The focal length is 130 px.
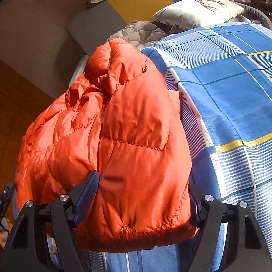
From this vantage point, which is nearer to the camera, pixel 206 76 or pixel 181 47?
pixel 206 76

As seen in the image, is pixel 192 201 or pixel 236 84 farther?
pixel 236 84

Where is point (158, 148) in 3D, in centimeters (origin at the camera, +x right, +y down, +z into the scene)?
(1.6, 0.9, 9.0)

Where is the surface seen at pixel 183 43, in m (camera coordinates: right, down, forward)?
(0.114, -0.224, 0.238)

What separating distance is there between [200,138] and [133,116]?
77 millimetres

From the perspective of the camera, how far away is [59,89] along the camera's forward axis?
1333 mm

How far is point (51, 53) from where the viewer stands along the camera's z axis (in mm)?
929

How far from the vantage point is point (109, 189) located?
93 mm

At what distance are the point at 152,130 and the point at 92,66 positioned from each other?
0.520ft

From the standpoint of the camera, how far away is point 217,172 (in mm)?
102

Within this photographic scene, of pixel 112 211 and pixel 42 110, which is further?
pixel 42 110

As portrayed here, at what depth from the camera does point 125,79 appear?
130mm

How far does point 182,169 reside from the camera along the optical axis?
8.3 centimetres

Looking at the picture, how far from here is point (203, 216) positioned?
59 millimetres

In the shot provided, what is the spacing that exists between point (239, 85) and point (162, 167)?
0.561 ft

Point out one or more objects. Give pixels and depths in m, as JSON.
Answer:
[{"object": "jacket", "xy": [115, 125], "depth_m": 0.111}, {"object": "plaid sheet", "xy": [240, 94], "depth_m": 0.127}]

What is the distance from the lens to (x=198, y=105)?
145 millimetres
